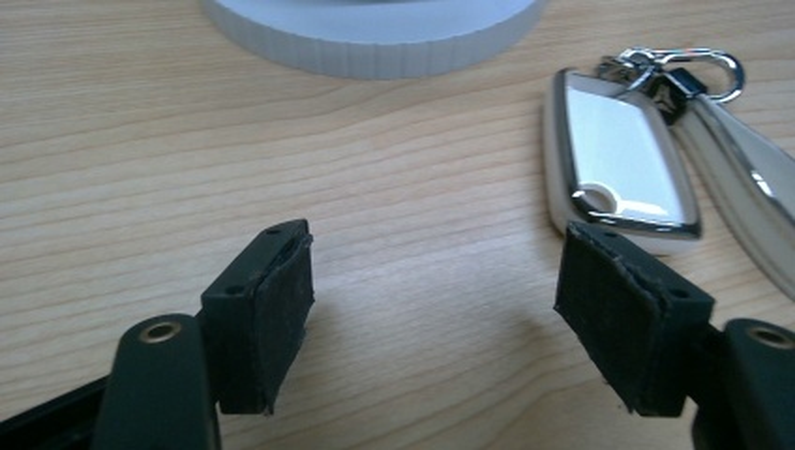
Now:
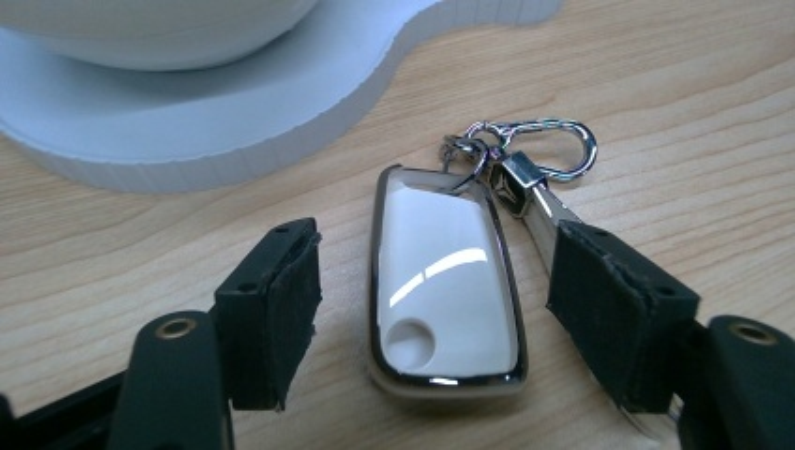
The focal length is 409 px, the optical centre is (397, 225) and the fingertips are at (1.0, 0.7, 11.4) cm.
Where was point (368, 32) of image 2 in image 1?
out of view
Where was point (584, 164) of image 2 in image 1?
[732, 91]
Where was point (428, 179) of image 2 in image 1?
[593, 86]
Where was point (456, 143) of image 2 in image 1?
[616, 59]
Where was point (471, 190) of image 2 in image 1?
[634, 97]
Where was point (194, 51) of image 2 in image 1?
out of view
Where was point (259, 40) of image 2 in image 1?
out of view
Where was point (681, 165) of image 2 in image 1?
out of view
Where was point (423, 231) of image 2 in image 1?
[596, 124]
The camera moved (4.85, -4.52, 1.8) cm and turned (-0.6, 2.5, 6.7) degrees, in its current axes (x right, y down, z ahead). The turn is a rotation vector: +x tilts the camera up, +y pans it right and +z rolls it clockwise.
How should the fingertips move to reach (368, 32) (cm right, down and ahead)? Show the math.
In image 1: out of view, so can't triangulate
Estimated depth ≈ 16.6 cm
Right of the camera = (x - centre x) · depth / focal length = (368 - 397) · 16.6 / 409 = -1.2 cm
Down from the camera = (y - centre y) · depth / focal length = (32 - 225) · 16.6 / 409 = -7.8 cm
From the fingertips = (right, down, depth) - fingertips = (-1.2, -7.8, 16.6) - (1.0, 0.7, 11.4) = (-2.2, -8.5, 5.2) cm
If I closed now, would that point be between the fingertips? no
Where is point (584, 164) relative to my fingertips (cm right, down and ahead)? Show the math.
In image 1: (732, 91)
Lens distortion: small
Without the rotation = (732, 91) rotated by (0.6, -2.5, -6.7) degrees = (687, 55)
Disparity in y = 55 - 164 = -109 px
Pixels from centre = 55 - 225 = -170 px
Depth = (focal length · move down - pixels from centre · move ahead) / disparity = (409 · (-4.52) - (-170) · 1.8) / (-109) = (-1848.68 - (-306)) / (-109) = -1542.68 / (-109) = 14.2 cm
Right of the camera = (x - centre x) · depth / focal length = (584 - 397) · 14.2 / 409 = 6.5 cm
Down from the camera = (y - centre y) · depth / focal length = (164 - 225) · 14.2 / 409 = -2.1 cm
From the fingertips = (right, down, depth) - fingertips = (6.5, -2.1, 14.2) - (1.0, 0.7, 11.4) = (5.5, -2.8, 2.8) cm
If I closed now, would that point be between the fingertips? no
